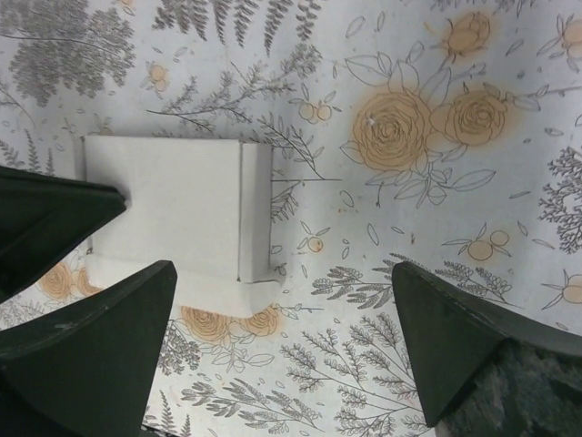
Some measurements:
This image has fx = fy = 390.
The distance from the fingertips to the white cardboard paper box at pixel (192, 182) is 10.6 cm.
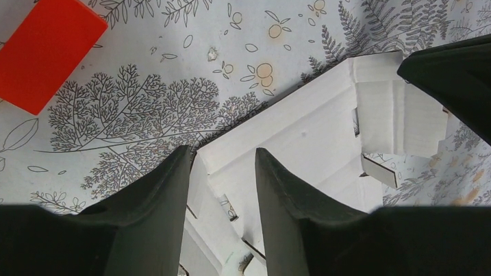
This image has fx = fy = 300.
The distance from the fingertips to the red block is 9.0 cm.
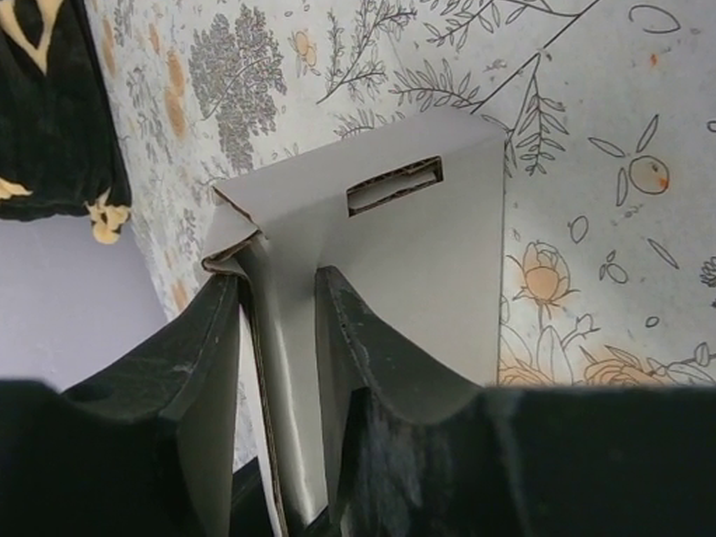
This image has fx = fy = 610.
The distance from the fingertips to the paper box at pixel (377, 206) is 3.0 cm.
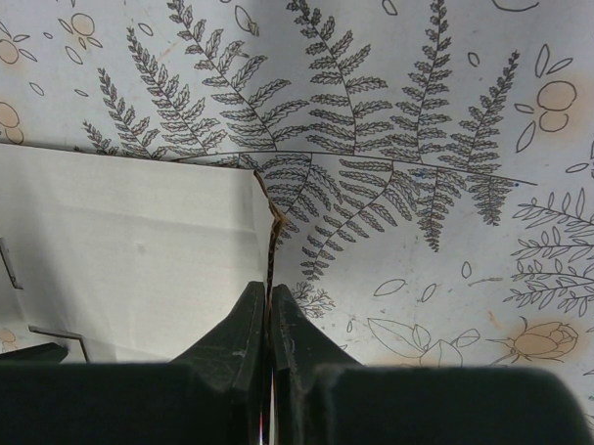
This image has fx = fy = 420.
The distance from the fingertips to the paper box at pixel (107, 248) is 7.6 cm.
